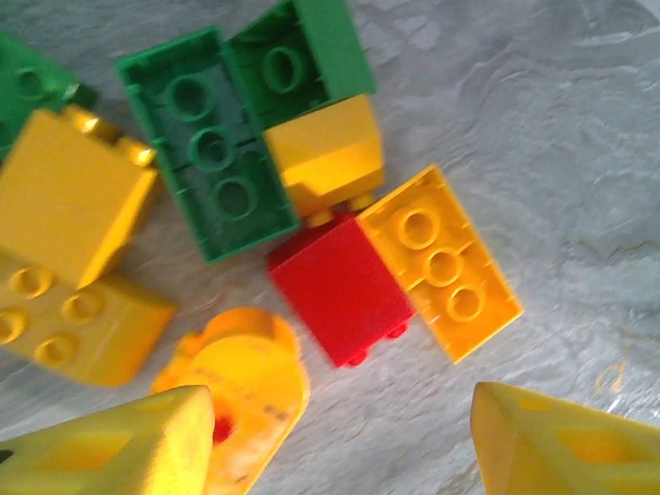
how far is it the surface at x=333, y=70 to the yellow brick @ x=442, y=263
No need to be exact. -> 73 mm
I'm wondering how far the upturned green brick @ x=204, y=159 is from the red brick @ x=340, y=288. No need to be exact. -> 58 mm
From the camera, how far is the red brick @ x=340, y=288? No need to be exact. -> 131 mm
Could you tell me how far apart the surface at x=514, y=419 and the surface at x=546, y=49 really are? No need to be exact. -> 150 mm
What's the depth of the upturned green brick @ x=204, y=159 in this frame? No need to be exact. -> 132 mm
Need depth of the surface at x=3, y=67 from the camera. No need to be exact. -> 119 mm
